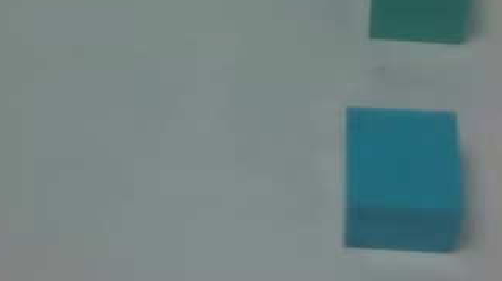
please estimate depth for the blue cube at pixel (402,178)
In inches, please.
13.8
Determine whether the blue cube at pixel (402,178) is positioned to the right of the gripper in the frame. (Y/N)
Y
